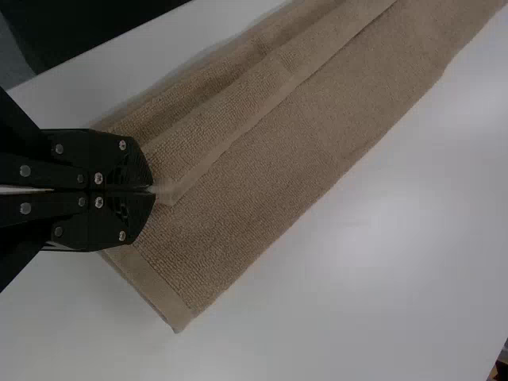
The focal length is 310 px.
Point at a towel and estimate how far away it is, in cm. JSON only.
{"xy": [279, 175], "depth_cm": 27.9}
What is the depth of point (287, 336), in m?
0.282
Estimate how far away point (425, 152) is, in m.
0.378
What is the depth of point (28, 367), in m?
0.197
